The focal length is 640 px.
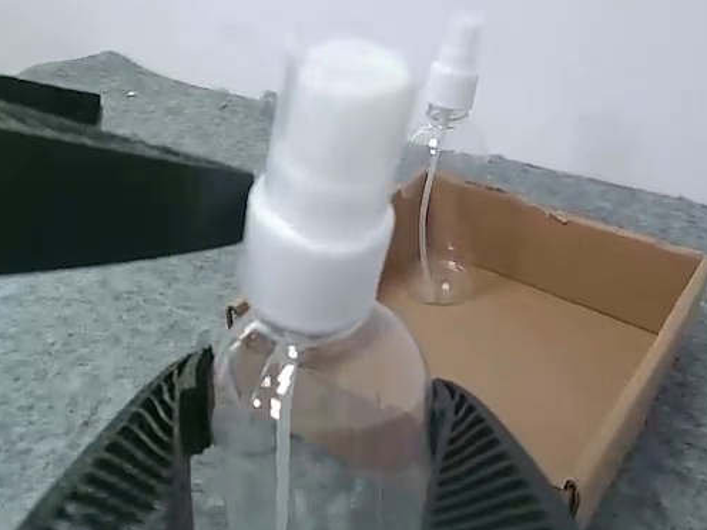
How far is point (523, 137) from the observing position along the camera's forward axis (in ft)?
1.771

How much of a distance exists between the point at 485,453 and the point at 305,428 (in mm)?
31

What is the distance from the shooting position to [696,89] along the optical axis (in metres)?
0.452

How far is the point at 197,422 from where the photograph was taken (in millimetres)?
120

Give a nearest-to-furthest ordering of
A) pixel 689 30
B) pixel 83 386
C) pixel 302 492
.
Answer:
1. pixel 302 492
2. pixel 83 386
3. pixel 689 30

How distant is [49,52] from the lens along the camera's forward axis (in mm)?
803

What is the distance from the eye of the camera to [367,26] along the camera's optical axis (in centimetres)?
56.0

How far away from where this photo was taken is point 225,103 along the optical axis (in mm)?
656

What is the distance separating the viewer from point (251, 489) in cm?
12.1

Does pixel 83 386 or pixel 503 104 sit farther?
pixel 503 104

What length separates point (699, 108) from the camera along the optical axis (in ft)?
1.505

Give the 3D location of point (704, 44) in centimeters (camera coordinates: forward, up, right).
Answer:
(43.4, 14.8, 23.6)

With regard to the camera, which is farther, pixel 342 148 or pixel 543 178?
pixel 543 178

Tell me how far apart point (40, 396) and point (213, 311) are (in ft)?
0.302

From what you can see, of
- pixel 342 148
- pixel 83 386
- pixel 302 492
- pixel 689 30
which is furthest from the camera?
pixel 689 30

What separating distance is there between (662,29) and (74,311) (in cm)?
41.7

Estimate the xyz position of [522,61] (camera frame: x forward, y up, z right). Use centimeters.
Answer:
(50.5, 16.0, 13.3)

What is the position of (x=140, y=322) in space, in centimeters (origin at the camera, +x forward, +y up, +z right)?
(33.8, -3.0, -11.2)

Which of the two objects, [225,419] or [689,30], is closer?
[225,419]

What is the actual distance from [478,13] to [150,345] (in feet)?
1.168

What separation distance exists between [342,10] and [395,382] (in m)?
0.508

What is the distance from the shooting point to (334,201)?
3.54 inches

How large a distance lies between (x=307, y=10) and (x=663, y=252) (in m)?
0.395
